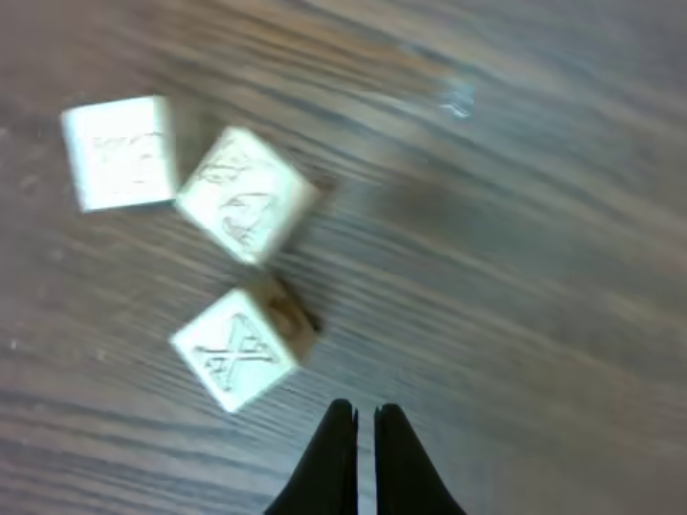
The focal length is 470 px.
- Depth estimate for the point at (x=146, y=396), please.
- Roughly 187 mm.
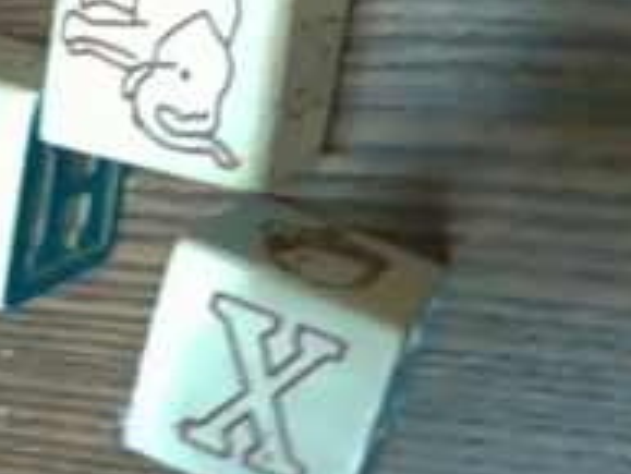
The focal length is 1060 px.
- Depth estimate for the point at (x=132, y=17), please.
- Roughly 127 mm.
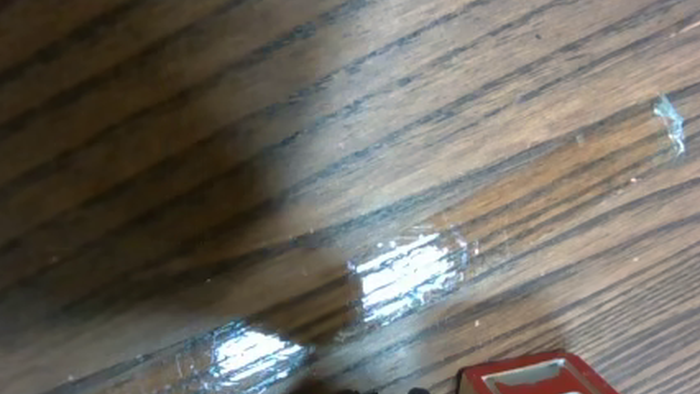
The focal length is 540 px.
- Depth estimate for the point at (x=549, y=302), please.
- Roughly 118 mm.
